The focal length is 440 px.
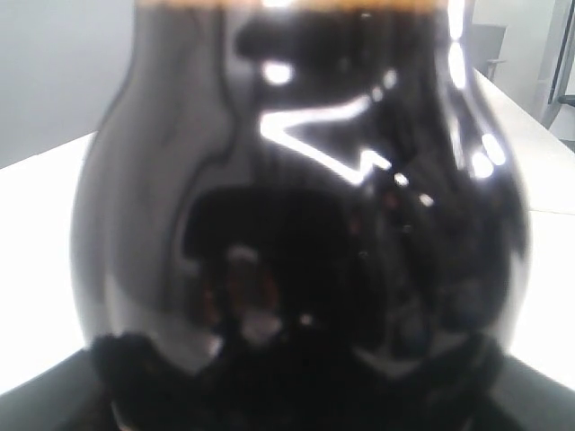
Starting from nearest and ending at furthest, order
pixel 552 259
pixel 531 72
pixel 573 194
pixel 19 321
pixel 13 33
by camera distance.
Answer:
1. pixel 19 321
2. pixel 552 259
3. pixel 573 194
4. pixel 13 33
5. pixel 531 72

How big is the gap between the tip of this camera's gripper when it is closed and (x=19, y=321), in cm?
22.0

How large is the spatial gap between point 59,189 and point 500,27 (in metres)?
1.865

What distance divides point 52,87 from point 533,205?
95.3 cm

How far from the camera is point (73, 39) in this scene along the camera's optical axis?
3.292ft

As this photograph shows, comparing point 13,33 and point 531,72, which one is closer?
point 13,33

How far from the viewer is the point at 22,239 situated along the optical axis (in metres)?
0.353

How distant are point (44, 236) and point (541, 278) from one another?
380 mm

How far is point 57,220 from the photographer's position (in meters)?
0.382

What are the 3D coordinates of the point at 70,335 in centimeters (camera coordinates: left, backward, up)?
(12.3, -25.6, -8.0)

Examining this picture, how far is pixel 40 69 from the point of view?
936 mm

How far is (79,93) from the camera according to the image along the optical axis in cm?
104.6

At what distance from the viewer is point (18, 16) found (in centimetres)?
86.9

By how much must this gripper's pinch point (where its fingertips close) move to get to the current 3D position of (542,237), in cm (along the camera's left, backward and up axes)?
(-21.5, -25.8, -0.4)

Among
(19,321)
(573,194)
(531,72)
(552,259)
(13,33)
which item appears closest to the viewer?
(19,321)

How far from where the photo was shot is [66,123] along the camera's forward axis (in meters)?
1.025

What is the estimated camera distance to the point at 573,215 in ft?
1.370

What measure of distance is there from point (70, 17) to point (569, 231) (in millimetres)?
1031

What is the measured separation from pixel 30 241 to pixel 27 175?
0.511 ft

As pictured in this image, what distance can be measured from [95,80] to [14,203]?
30.17 inches

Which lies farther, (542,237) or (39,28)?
(39,28)

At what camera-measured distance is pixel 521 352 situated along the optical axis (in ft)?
0.843

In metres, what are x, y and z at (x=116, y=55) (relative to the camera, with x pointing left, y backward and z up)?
(0.434, -1.142, 0.360)

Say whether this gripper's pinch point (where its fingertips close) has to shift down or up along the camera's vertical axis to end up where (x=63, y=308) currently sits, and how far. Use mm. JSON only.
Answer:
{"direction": "down", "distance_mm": 38}

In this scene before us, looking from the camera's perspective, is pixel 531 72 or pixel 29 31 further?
pixel 531 72

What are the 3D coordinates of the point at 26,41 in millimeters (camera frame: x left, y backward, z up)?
(519, -894, 308)

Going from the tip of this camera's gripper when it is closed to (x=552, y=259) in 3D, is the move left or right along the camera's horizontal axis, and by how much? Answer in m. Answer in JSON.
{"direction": "right", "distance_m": 0.206}
